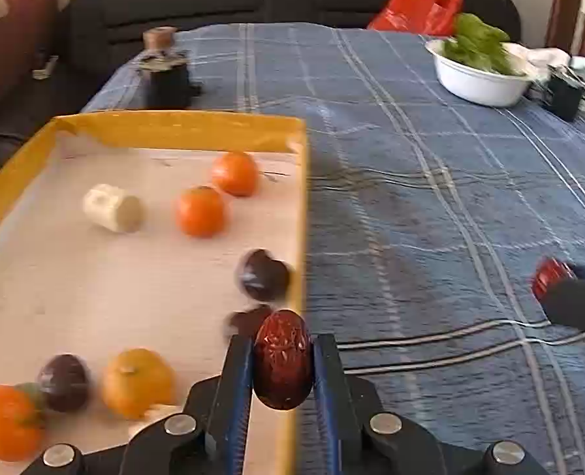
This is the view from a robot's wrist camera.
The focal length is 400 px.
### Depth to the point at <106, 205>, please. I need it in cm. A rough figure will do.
25

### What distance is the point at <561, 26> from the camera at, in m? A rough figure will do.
1.29

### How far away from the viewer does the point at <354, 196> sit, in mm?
307

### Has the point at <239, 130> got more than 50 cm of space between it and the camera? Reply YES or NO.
NO

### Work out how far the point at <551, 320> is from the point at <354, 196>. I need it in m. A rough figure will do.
0.20

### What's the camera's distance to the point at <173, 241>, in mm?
261

